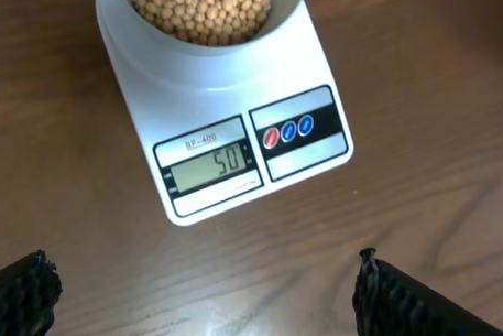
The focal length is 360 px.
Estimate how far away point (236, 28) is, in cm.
23.2
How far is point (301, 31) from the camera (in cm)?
26.9
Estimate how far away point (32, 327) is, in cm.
8.6
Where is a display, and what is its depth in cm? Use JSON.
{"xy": [209, 163], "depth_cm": 25.4}
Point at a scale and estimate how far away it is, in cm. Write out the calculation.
Position in the image: (218, 119)
Edges: (123, 94), (322, 51)
Size in the image = √((322 - 123)² + (94 - 51)²) = 204 px
Real size ≈ 15.1 cm
Distance = focal length · real size / size in the image = 360 · 15.1 / 204 = 26.6 cm
